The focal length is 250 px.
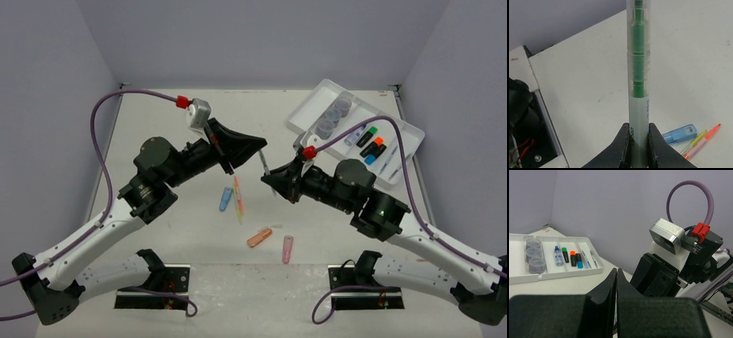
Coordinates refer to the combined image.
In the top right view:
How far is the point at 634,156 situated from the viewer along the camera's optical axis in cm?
12.4

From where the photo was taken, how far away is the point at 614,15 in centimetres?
81.4

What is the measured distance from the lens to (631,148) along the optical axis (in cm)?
12.3

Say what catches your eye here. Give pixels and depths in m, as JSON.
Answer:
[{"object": "green-cored pen", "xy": [638, 52], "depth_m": 0.101}]

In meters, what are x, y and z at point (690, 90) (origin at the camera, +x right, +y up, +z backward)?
(0.154, -0.014, -0.530)

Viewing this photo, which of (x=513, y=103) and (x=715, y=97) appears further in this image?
(x=715, y=97)

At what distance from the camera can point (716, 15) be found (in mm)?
655

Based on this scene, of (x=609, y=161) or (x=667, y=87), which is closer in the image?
(x=609, y=161)

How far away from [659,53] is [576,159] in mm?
318

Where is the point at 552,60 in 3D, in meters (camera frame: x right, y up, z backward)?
(-0.186, 0.065, -0.696)

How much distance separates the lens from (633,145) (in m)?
0.12

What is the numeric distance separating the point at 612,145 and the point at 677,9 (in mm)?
668

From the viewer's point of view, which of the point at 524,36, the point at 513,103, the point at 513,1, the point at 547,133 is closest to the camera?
the point at 513,103

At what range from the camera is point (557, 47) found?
2.379 ft

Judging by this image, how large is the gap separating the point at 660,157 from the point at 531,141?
1.611 feet

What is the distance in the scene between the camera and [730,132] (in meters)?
0.45

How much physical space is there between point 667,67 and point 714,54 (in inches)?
4.66

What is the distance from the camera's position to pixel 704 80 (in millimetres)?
538
